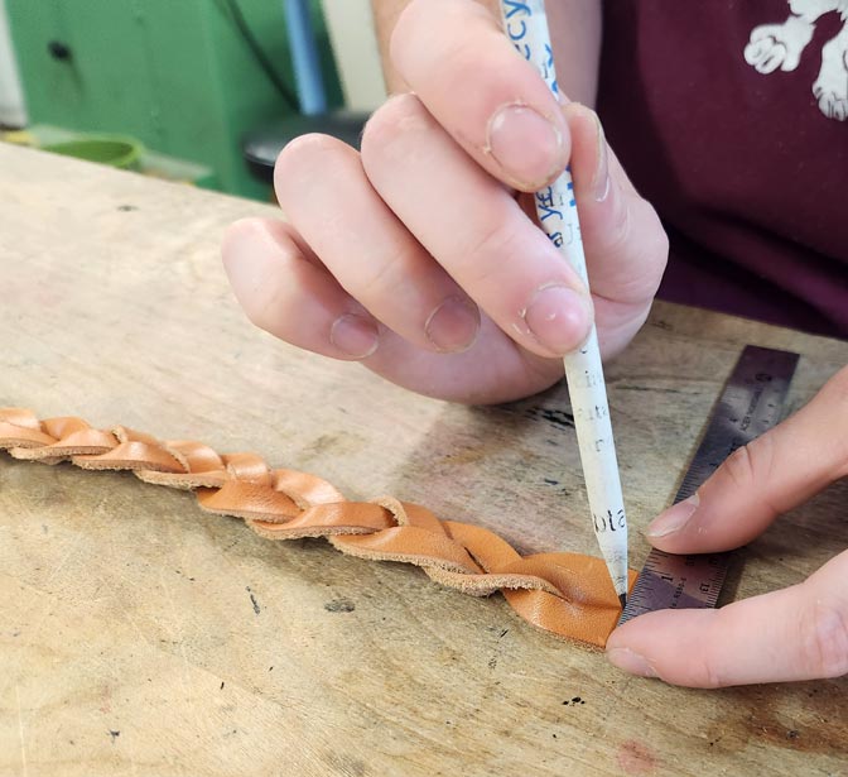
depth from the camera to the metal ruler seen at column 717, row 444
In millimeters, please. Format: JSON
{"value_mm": 355}
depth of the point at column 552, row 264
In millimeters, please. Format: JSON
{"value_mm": 284}
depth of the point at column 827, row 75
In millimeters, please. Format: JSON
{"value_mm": 403}
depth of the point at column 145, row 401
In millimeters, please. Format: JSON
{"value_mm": 388}
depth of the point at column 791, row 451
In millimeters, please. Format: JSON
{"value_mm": 320}
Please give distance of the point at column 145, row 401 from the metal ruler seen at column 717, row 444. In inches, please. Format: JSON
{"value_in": 6.3}
